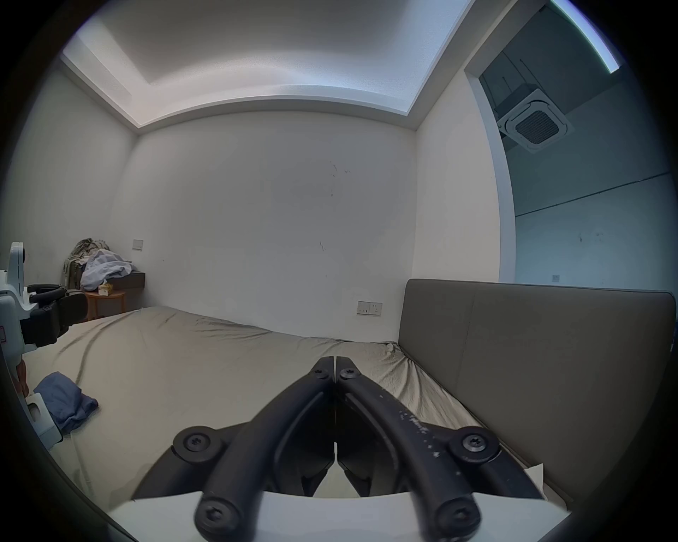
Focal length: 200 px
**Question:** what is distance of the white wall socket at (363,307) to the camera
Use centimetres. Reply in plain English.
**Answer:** In camera coordinates, the white wall socket at (363,307) has a depth of 141.4cm.

